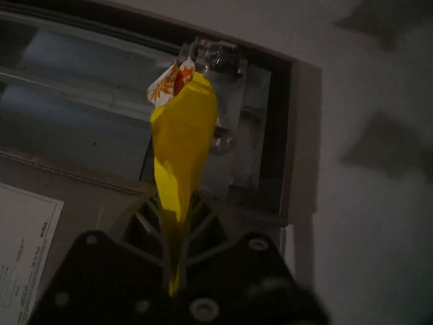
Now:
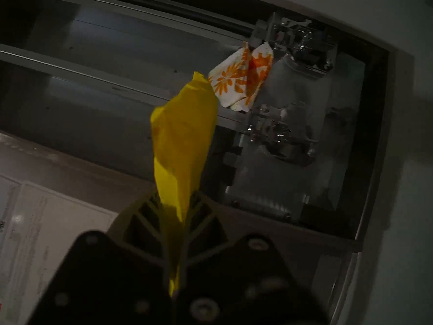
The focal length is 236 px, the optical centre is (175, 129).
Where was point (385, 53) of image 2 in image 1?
[288, 64]
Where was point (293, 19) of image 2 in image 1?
[210, 40]
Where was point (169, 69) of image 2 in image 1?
[113, 85]
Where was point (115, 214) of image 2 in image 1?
[60, 202]
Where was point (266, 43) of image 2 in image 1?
[189, 59]
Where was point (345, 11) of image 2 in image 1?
[257, 37]
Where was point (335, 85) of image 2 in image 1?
[247, 90]
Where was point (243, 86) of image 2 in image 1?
[170, 89]
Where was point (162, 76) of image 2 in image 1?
[107, 91]
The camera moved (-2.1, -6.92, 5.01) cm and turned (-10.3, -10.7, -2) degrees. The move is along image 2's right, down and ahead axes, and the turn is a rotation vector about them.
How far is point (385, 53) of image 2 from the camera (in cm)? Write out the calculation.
Match in image 1: (288, 64)
Lens distortion: too large to triangulate
Estimated depth ≈ 29.1 cm
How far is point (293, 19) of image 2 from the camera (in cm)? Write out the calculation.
Match in image 1: (210, 40)
Lens distortion: too large to triangulate
Estimated depth ≈ 30.3 cm
